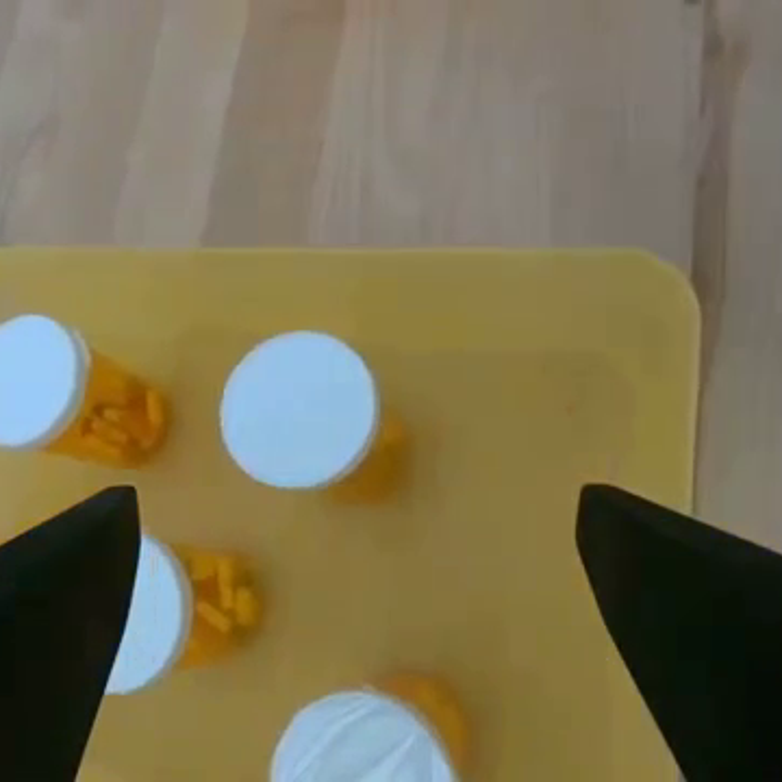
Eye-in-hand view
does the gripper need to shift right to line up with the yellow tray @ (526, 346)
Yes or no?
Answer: Yes.
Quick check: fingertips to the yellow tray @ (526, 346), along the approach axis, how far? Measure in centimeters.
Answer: Approx. 13.8 centimeters.
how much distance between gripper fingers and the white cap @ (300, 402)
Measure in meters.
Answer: About 0.085 meters straight-line.
